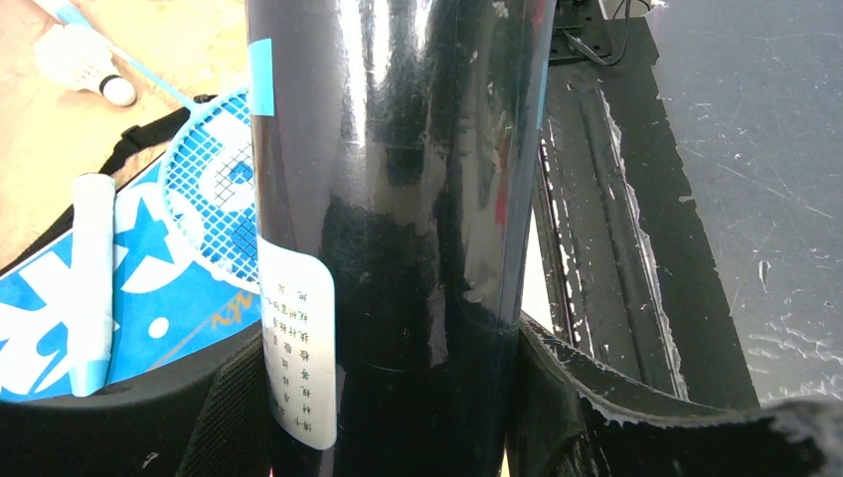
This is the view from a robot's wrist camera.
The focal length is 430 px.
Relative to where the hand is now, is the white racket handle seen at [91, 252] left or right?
left
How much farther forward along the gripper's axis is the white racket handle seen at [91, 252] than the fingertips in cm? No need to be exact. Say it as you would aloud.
fourteen centimetres
